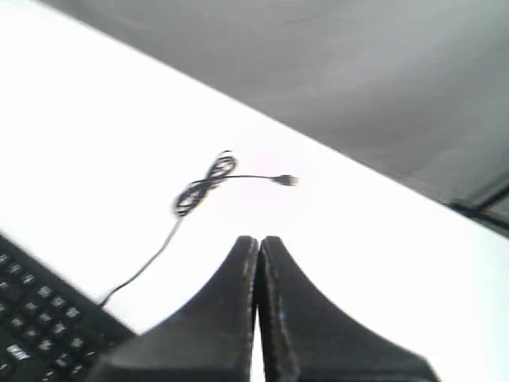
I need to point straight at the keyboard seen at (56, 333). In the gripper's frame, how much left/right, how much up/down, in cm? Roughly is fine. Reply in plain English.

The alignment correction needed for the keyboard seen at (56, 333) in the gripper frame is 20 cm to the left and 21 cm down.

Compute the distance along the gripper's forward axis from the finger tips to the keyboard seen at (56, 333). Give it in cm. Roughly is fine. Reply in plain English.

Moving straight along its axis, the tool tip reaches the level of the keyboard seen at (56, 333) after 22 cm.

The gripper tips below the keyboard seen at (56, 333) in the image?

No.

